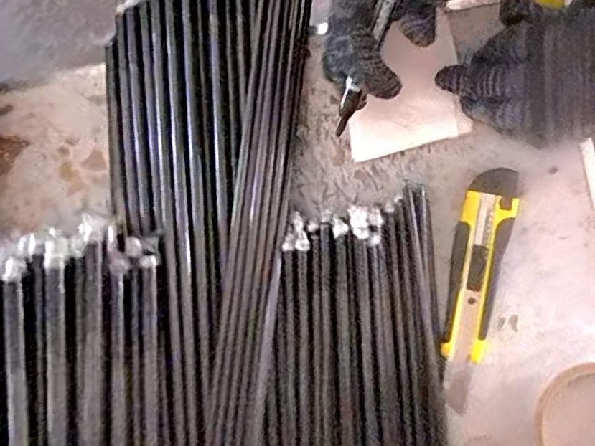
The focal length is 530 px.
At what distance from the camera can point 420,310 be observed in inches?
15.20

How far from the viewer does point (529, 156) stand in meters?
0.371

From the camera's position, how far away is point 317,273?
0.383 m

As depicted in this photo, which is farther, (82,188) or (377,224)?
(82,188)

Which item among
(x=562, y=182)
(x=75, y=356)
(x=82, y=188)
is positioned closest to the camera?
(x=562, y=182)

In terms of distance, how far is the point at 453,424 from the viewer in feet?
1.272

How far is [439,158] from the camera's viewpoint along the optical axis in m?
0.390

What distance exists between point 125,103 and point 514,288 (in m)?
0.330

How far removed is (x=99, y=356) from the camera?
15.96 inches

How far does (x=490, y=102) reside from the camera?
1.115 ft

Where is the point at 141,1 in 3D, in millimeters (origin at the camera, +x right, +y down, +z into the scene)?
(-119, -178, 433)

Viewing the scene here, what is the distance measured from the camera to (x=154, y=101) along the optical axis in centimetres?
42.5

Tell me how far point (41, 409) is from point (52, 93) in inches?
9.42

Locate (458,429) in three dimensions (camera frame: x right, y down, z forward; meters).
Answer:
(0.119, 0.146, 0.387)

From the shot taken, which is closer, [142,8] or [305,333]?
[305,333]

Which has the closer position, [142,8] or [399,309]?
[399,309]

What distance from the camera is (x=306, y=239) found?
382 millimetres

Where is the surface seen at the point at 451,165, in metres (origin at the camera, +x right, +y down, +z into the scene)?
(0.119, -0.044, 0.387)

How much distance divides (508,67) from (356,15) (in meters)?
0.110

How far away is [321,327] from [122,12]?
29.1 centimetres

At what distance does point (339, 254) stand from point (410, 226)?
5.6 cm

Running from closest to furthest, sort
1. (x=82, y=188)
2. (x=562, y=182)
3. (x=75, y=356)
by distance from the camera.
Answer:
(x=562, y=182) < (x=75, y=356) < (x=82, y=188)

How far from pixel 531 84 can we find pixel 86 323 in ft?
1.098
